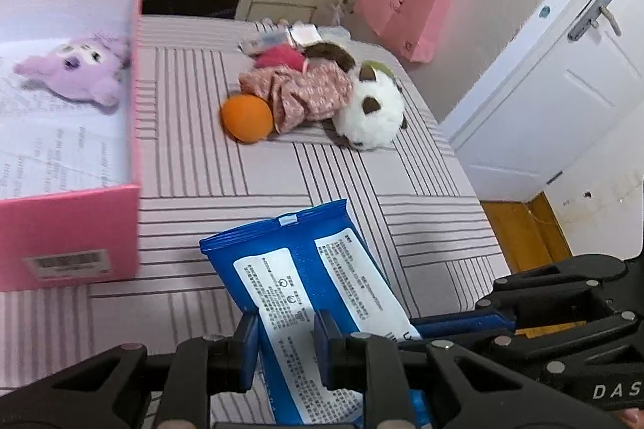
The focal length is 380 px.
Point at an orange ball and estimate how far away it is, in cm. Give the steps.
Pixel: (248, 121)
Opposite edges: (242, 94), (252, 143)
Span in the image = sqrt((252 - 242)^2 + (143 - 94)^2) = 50 px
Real span: about 4.3 cm
Distance = focal length * real span / span in the image = 380 * 4.3 / 50 = 32.7 cm
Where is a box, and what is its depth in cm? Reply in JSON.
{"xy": [8, 185], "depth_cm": 23.0}
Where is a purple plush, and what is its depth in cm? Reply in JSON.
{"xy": [80, 70], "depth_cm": 26.2}
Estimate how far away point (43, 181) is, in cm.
24.2
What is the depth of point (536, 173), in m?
1.335
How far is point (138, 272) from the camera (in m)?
0.230
